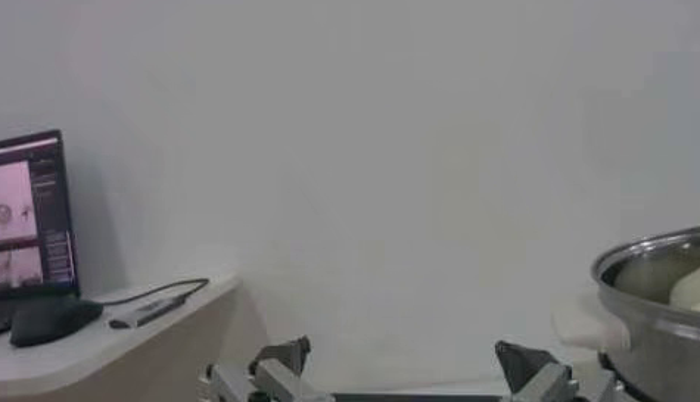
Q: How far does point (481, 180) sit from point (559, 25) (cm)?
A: I'd say 22.7 cm.
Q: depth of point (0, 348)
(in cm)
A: I'd estimate 55.3 cm.
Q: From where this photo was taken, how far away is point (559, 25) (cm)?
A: The camera is 63.4 cm from point (559, 25).
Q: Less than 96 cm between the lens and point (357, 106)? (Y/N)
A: Y
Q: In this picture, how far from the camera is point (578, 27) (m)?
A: Maybe 0.629 m.
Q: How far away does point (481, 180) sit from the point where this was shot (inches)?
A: 26.2 in from the camera.
